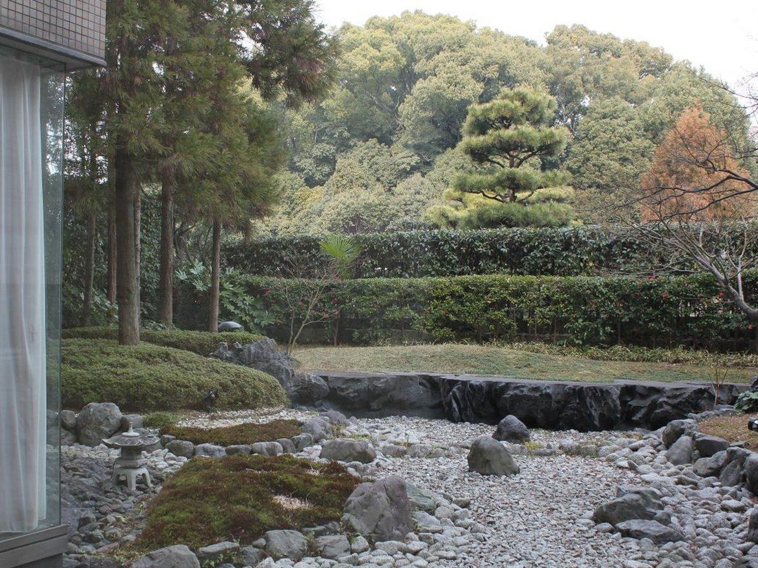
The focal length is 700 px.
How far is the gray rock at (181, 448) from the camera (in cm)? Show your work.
Edge pixels: (165, 445), (194, 451)
Physical size ~ 20.8 cm
Size in pixels = sqrt((194 - 165)**2 + (451 - 445)**2) = 30 px
Depth = focal length * physical size / size in pixels = 700 * 20.8 / 30 = 485.3 cm
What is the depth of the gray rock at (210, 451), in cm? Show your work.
Edge pixels: (194, 448), (225, 452)
Physical size ~ 22.0 cm
Size in pixels = sqrt((225 - 194)**2 + (452 - 448)**2) = 31 px
Depth = focal length * physical size / size in pixels = 700 * 22.0 / 31 = 496.8 cm
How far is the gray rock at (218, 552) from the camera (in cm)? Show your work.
Edge pixels: (198, 558), (239, 546)
Physical size ~ 18.6 cm
Size in pixels = sqrt((239 - 198)**2 + (558 - 546)**2) = 43 px
Depth = focal length * physical size / size in pixels = 700 * 18.6 / 43 = 302.8 cm
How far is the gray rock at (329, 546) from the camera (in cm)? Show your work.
Edge pixels: (313, 545), (350, 546)
Physical size ~ 16.7 cm
Size in pixels = sqrt((350 - 313)**2 + (546 - 545)**2) = 37 px
Depth = focal length * physical size / size in pixels = 700 * 16.7 / 37 = 315.9 cm
